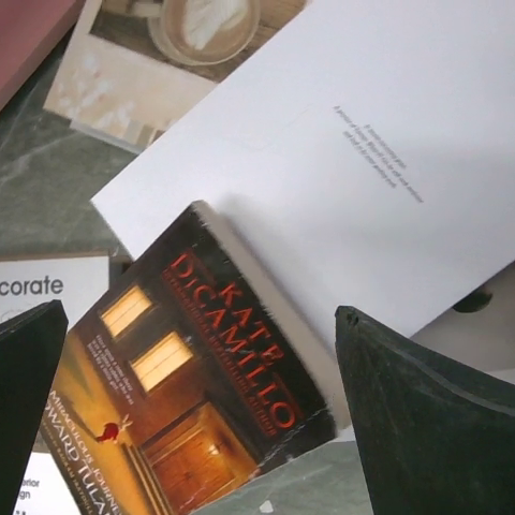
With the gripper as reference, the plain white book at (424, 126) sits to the right.
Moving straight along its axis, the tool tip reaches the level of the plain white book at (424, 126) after 0.126 m.
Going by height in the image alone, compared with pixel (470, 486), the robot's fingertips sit higher.
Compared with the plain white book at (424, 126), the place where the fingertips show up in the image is lower.
